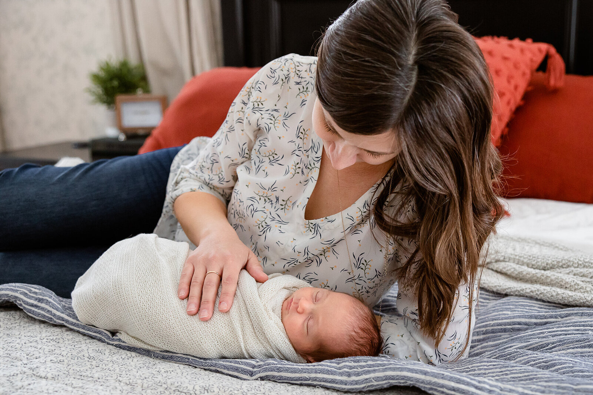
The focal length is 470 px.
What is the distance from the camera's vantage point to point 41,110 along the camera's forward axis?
3.31 m

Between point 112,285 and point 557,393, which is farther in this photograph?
point 112,285

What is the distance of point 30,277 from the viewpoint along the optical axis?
114 centimetres

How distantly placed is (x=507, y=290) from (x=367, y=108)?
751 mm

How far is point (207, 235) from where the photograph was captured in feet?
3.36

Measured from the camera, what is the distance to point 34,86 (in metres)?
3.27

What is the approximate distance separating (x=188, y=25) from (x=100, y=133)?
3.68 ft

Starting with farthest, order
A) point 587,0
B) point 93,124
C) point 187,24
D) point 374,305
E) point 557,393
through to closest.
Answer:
point 93,124 > point 187,24 > point 587,0 > point 374,305 > point 557,393

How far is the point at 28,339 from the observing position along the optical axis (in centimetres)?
87

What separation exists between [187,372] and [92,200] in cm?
64

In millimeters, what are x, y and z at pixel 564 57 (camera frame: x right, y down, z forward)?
(1091, -569, 1920)

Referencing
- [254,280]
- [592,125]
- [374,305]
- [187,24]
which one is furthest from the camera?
[187,24]

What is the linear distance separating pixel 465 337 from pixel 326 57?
0.63 metres

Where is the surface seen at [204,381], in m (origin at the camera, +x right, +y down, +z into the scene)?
(-0.15, 0.29, 0.74)

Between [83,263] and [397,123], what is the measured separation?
90 cm

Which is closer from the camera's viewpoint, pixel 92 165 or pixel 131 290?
pixel 131 290

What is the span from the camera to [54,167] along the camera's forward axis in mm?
1320

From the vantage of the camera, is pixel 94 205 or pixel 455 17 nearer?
pixel 455 17

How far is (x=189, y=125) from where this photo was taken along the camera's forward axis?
1915 millimetres

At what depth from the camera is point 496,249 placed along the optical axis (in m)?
1.26

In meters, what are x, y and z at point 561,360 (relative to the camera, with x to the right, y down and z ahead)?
(0.44, 0.27, 0.79)

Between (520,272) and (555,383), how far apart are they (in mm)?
577

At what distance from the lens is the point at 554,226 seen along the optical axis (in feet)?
4.78
